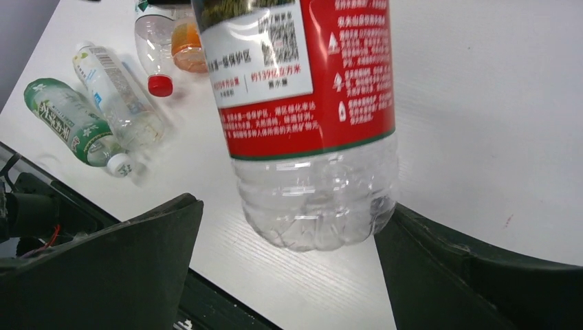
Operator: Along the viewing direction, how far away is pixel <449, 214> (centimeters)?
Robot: Its depth is about 30.8 cm.
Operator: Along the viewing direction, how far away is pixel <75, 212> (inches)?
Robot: Roughly 17.6 in.
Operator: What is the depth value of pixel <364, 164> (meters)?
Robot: It's about 0.094 m away.
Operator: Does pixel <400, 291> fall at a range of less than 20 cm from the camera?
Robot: yes
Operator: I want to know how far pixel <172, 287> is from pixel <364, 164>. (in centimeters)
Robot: Best guess: 8.7 cm.
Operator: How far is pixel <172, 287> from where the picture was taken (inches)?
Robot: Close to 4.6 in.
